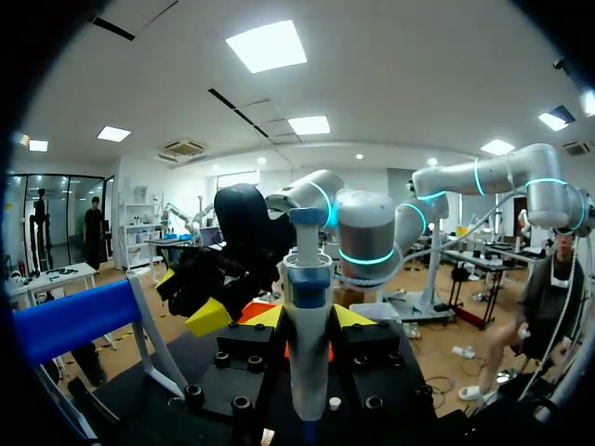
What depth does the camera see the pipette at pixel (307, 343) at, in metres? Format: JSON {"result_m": 0.100}
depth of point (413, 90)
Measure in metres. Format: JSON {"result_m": 1.615}
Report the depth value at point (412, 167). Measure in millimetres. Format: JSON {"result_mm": 4634}
